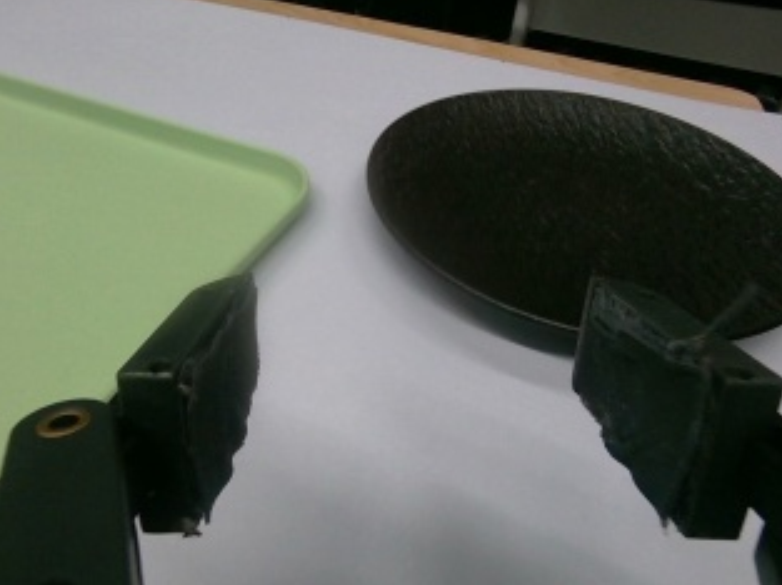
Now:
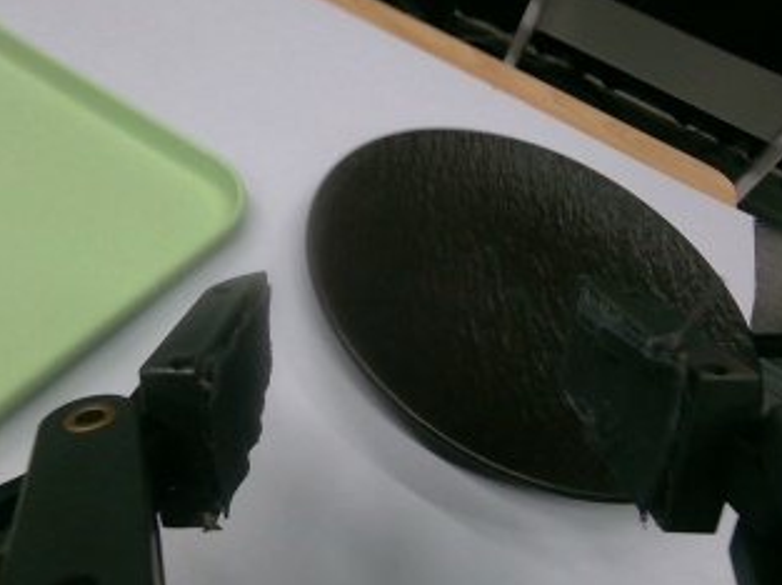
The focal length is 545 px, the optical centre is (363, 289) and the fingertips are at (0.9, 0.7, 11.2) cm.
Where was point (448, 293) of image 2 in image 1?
[503, 219]
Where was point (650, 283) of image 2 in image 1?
[692, 180]
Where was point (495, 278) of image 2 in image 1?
[544, 202]
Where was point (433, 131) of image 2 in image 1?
[457, 97]
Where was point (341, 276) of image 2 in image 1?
[407, 218]
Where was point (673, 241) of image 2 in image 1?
[705, 141]
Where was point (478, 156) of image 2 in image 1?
[502, 110]
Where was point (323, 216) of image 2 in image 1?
[380, 176]
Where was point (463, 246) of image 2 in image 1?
[507, 183]
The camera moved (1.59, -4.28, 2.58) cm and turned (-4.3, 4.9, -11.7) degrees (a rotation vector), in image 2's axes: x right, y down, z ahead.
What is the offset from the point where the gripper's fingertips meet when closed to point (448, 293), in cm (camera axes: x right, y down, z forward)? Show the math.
Same point in image 1: (503, 219)
Lens distortion: small
Corrected for the turn = (503, 219) rotated by (4.3, -4.9, 11.7) degrees = (471, 204)
Shift in y = 204 - 293 = -89 px
Pixels from centre = 204 - 289 = -85 px
Depth = (focal length * move down - pixels from centre * move ahead) / shift = (545 * (-4.28) - (-85) * 2.58) / (-89) = (-2332.6 - (-219.3)) / (-89) = -2113.3 / (-89) = 23.7 cm
Right of the camera = (x - centre x) * depth / focal length = (448 - 363) * 23.7 / 545 = 3.7 cm
Down from the camera = (y - centre y) * depth / focal length = (293 - 289) * 23.7 / 545 = 0.2 cm
From the fingertips = (right, down, depth) - fingertips = (3.7, 0.2, 23.7) - (0.9, 0.7, 11.2) = (2.8, -0.5, 12.5) cm
Would the fingertips close on that exact spot? no
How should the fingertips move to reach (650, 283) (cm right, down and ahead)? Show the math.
Same point in image 1: (692, 180)
Lens distortion: small
Corrected for the turn = (692, 180) rotated by (4.3, -4.9, 11.7) degrees = (654, 206)
Shift in y = 206 - 283 = -77 px
Pixels from centre = 206 - 289 = -83 px
Depth = (focal length * move down - pixels from centre * move ahead) / shift = (545 * (-4.28) - (-83) * 2.58) / (-77) = (-2332.6 - (-214.14)) / (-77) = -2118.46 / (-77) = 27.5 cm
Right of the camera = (x - centre x) * depth / focal length = (650 - 363) * 27.5 / 545 = 14.5 cm
Down from the camera = (y - centre y) * depth / focal length = (283 - 289) * 27.5 / 545 = -0.3 cm
From the fingertips = (right, down, depth) - fingertips = (14.5, -0.3, 27.5) - (0.9, 0.7, 11.2) = (13.6, -1.0, 16.3) cm
Would the fingertips close on that exact spot? no
